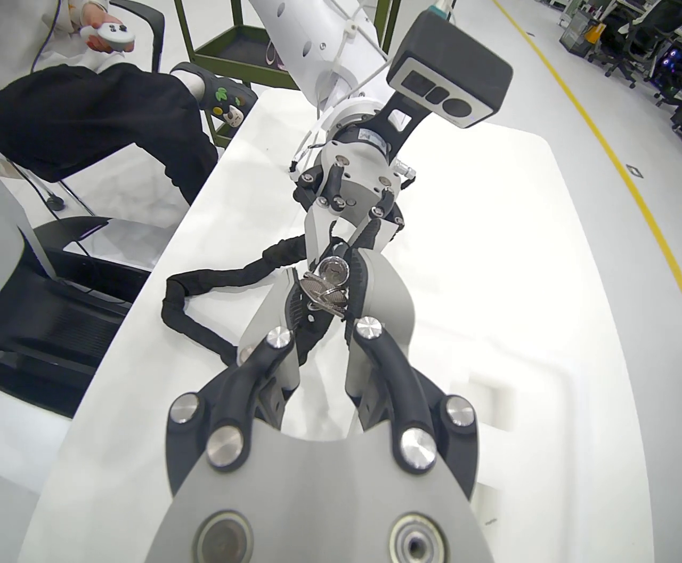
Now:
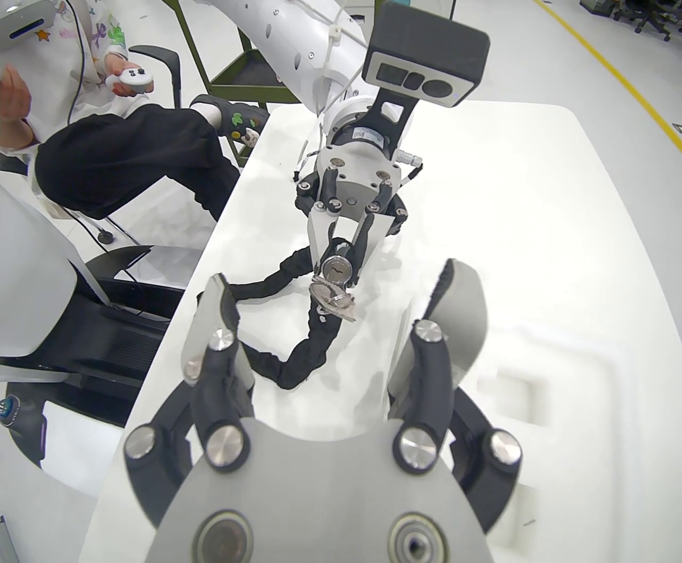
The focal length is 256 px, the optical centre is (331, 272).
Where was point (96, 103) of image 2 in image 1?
[65, 53]
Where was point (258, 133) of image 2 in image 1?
[242, 113]
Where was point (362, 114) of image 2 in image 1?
[369, 116]
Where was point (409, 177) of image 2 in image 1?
[401, 187]
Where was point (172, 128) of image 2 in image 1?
[150, 92]
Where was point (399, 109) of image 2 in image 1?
[407, 118]
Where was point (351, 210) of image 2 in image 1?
[349, 211]
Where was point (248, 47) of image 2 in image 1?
[238, 22]
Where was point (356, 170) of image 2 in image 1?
[362, 171]
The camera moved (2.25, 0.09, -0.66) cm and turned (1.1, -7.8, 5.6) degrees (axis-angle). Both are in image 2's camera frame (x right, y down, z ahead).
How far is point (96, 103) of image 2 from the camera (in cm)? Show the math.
Same point in image 1: (65, 53)
Lens distortion: too large to triangulate
Depth by eye ~ 57.9 cm
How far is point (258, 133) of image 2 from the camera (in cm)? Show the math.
Same point in image 1: (242, 113)
Lens distortion: small
Without the rotation = (242, 113) rotated by (-1.1, 7.8, -5.6) degrees = (266, 133)
Parallax in x = 266 - 258 = 8 px, too small to triangulate
Depth by eye ~ 67.4 cm
